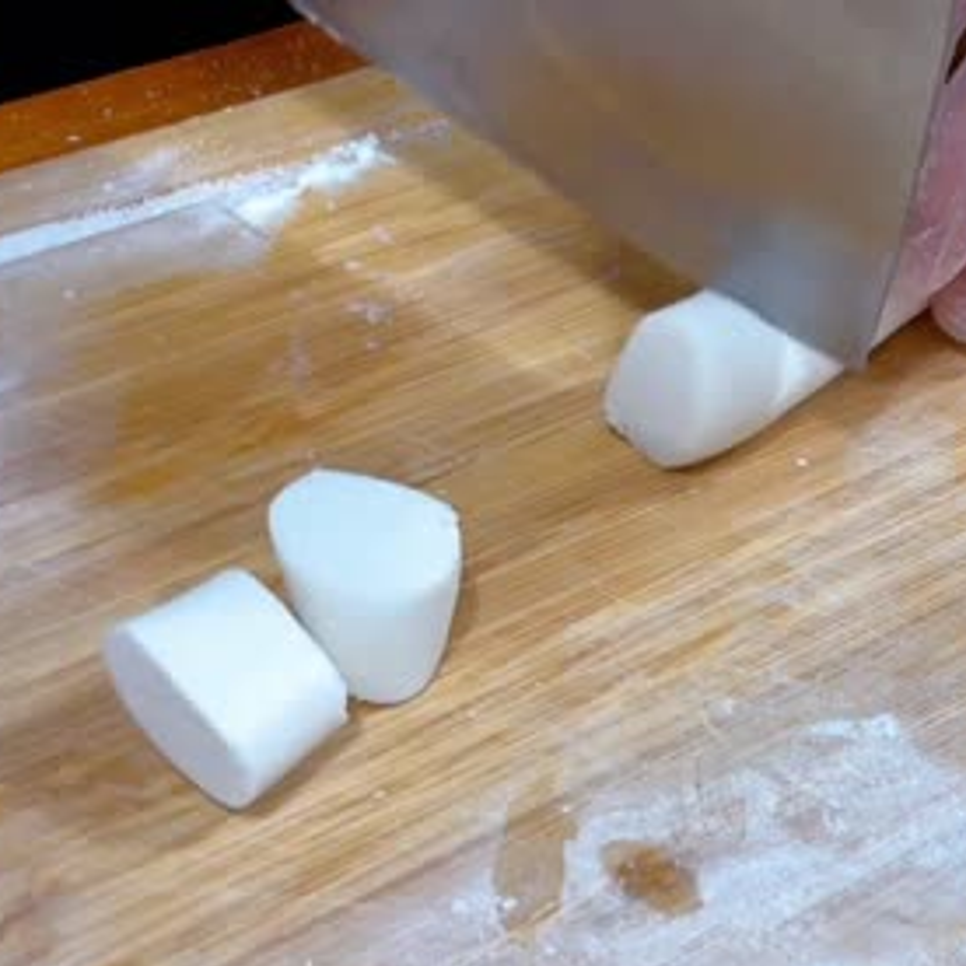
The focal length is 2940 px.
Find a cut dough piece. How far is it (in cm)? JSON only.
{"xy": [708, 379], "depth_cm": 54.9}
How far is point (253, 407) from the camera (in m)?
0.56
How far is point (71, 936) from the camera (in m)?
0.49
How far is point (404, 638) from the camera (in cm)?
51.3
